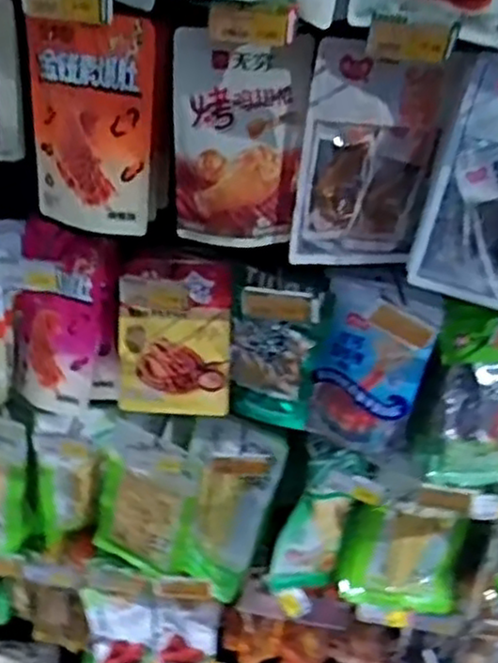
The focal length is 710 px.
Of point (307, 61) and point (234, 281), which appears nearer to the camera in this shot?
point (307, 61)

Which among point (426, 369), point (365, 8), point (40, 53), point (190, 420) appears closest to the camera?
point (365, 8)

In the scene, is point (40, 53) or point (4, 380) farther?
point (4, 380)

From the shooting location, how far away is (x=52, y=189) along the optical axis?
96.7 cm

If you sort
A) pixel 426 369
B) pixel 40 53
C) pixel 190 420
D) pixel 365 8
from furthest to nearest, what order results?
pixel 190 420 → pixel 426 369 → pixel 40 53 → pixel 365 8

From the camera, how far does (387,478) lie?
41.11 inches

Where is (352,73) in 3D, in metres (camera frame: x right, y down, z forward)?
(0.121, -0.300, 0.877)

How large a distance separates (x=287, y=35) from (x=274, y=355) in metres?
0.444

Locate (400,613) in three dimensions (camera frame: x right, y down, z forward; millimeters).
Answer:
(245, 456, 1106)

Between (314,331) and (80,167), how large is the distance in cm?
38.1

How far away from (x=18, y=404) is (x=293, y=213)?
538mm

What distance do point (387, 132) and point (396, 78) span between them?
6.5cm

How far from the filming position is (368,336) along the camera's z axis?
102.2 centimetres

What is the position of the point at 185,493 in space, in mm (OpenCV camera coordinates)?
(-97, 247, 1049)

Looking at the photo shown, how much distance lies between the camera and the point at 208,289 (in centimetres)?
107.1

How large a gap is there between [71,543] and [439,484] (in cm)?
62.1

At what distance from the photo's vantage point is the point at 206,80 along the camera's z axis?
0.873 meters

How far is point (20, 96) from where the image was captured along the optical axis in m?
0.946

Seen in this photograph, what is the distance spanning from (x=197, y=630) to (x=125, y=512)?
0.259m

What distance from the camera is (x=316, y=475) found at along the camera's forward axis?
104.6cm

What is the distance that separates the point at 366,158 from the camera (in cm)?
92.6

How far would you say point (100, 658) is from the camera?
1173 millimetres

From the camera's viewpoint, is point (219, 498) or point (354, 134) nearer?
point (354, 134)
